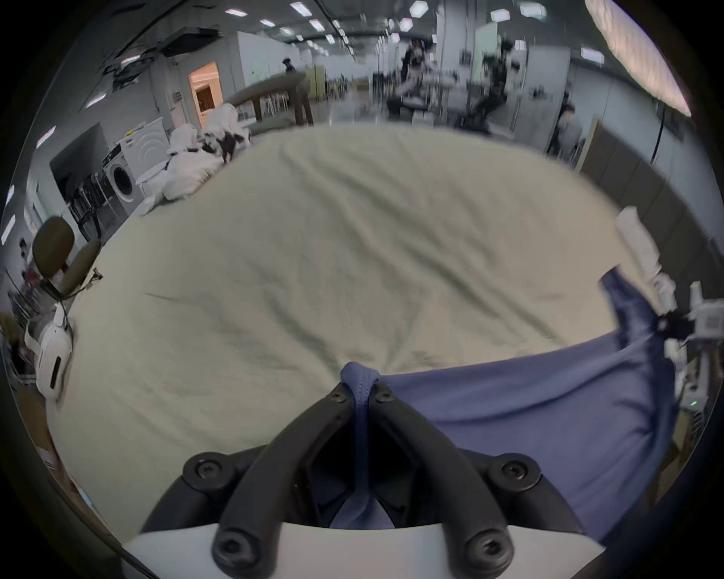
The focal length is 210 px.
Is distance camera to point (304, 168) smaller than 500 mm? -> Yes.
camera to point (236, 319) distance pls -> Around 18.1 cm.
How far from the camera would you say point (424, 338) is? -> Around 17.3 cm.
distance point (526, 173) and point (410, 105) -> Around 343.8 cm.
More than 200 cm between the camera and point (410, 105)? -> Yes.
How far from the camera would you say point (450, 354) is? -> Around 16.4 cm.
